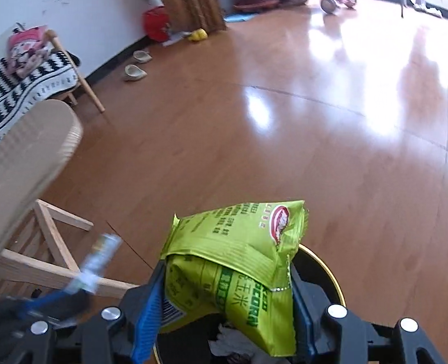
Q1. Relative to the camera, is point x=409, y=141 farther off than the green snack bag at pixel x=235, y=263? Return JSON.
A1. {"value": true}

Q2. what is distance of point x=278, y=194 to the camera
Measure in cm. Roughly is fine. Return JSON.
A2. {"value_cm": 67}

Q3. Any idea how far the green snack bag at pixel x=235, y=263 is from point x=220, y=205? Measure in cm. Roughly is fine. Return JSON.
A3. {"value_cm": 60}

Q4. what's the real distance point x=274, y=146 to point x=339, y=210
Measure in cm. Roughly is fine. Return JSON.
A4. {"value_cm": 30}

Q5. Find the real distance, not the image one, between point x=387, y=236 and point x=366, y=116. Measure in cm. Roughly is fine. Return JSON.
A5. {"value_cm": 46}

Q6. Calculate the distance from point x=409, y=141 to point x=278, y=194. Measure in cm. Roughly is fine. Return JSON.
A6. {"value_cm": 48}

